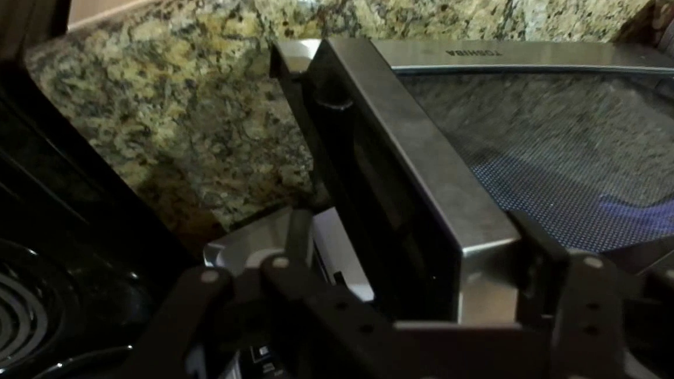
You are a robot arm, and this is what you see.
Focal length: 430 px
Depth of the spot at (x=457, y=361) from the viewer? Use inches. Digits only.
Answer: 3.4
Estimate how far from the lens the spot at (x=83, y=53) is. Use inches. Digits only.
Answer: 11.2
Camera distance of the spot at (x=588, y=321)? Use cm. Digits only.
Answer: 9.0
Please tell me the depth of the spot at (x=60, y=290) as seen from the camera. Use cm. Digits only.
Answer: 34.3
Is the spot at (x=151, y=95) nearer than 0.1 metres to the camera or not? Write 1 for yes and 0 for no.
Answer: 0
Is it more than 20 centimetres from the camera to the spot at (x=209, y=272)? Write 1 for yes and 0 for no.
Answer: 0
